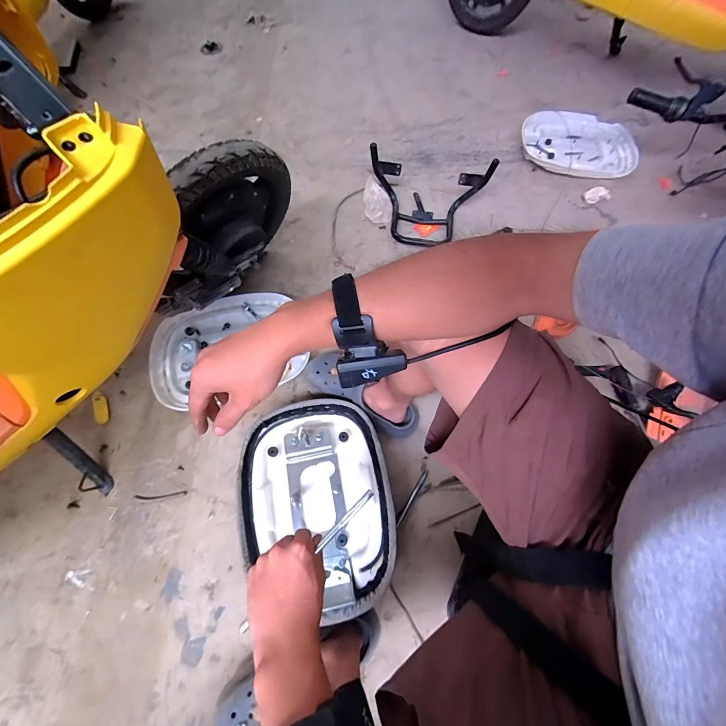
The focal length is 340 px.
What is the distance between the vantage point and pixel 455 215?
3.266 feet

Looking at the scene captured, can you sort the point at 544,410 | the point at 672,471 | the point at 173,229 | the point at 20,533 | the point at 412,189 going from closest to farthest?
the point at 672,471 < the point at 544,410 < the point at 173,229 < the point at 20,533 < the point at 412,189

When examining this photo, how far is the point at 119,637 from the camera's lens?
1.939 feet

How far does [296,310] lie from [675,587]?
0.337 meters

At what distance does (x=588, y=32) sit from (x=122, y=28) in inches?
79.79

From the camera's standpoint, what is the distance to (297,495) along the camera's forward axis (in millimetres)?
636

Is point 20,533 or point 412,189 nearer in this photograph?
point 20,533

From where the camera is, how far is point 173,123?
1.110 meters

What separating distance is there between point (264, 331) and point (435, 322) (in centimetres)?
15.0

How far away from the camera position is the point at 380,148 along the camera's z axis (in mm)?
1128

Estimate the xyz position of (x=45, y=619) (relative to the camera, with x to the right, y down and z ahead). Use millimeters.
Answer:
(-572, 461, 605)

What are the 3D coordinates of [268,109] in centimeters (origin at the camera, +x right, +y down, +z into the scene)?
(-31.1, -83.2, 110.3)

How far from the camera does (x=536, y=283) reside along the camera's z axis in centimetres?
26.5

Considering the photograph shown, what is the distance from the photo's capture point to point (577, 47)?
158.4 cm

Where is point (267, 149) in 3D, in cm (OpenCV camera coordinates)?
(-18.0, -40.3, 63.4)

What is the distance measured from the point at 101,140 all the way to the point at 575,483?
55.4 centimetres

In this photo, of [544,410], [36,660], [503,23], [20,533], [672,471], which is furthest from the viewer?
[503,23]

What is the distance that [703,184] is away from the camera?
108.7 centimetres

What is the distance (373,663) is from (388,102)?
1.637 m

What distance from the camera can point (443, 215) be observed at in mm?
1051

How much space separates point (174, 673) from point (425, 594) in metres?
0.455

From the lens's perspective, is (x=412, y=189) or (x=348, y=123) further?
(x=348, y=123)

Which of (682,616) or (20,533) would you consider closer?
(682,616)
